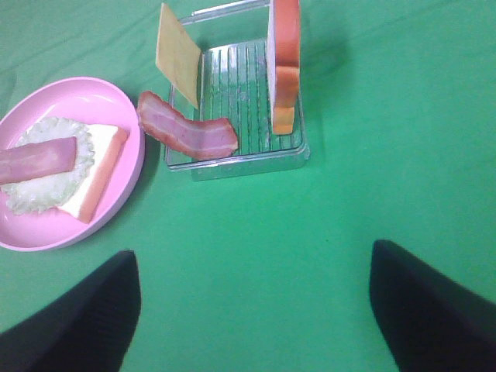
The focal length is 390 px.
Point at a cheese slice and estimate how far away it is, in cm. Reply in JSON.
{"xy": [109, 139], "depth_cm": 42.1}
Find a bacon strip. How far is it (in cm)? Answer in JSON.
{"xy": [207, 139], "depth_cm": 40.8}
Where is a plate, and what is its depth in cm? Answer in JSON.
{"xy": [83, 98], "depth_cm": 47.2}
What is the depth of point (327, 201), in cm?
35.2
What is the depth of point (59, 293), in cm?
38.9
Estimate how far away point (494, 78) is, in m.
0.358
